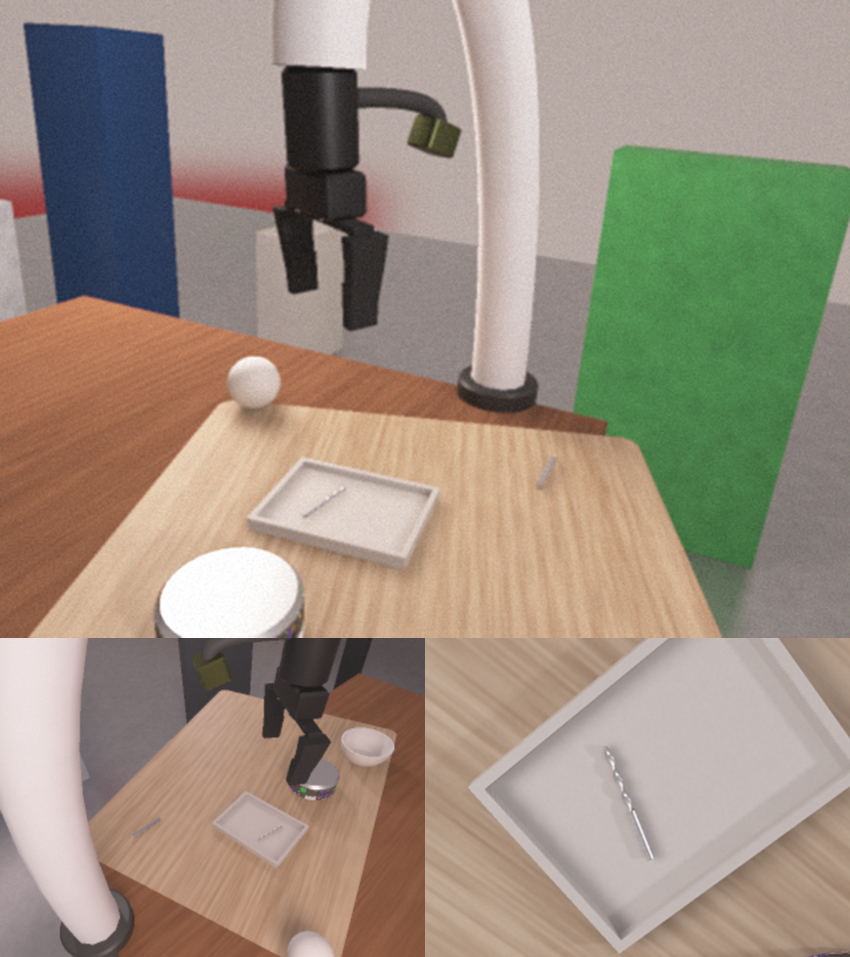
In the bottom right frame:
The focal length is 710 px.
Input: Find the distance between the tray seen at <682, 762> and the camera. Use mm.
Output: ~279 millimeters.
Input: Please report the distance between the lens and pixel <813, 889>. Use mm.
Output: ~300 millimeters.
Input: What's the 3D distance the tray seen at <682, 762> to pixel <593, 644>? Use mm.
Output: ~56 millimeters.
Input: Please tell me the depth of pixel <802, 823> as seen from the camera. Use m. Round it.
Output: ~0.29 meters.
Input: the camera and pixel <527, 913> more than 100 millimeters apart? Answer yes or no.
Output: Yes.
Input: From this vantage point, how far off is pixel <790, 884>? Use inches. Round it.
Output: ~12 inches.
